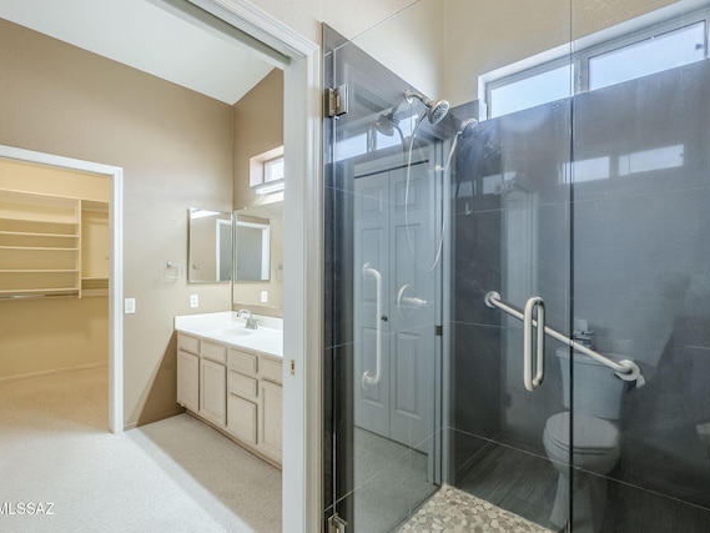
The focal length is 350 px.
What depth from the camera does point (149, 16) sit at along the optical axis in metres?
2.39

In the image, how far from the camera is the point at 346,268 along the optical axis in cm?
152

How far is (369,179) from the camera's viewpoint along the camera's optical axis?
5.30 feet

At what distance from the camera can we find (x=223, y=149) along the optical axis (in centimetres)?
347

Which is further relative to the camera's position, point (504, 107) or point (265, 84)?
point (265, 84)

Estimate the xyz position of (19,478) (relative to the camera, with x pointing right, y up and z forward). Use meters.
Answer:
(-2.06, -1.30, 2.11)

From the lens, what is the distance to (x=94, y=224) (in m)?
4.62

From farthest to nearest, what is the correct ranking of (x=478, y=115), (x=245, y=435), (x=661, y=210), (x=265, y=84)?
(x=265, y=84), (x=245, y=435), (x=478, y=115), (x=661, y=210)

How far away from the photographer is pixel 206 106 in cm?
335

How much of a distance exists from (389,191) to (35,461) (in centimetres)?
292

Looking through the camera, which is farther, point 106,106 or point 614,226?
point 106,106

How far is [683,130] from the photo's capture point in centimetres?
152

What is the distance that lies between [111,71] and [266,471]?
3.28 metres

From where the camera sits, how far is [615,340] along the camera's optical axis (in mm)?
1691

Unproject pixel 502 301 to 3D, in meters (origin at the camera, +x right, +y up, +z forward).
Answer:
(0.79, -0.19, 1.92)

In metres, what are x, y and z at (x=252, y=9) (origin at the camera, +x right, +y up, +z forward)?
(-0.35, 0.87, 1.18)

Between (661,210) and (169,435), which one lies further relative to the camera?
(169,435)

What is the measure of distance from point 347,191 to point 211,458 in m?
2.12

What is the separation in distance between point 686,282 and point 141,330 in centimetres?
352

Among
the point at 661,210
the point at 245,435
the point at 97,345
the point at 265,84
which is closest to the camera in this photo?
the point at 661,210

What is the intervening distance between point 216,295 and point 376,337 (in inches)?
91.2

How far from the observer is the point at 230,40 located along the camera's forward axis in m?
1.25

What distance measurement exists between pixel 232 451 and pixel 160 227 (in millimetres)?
1945
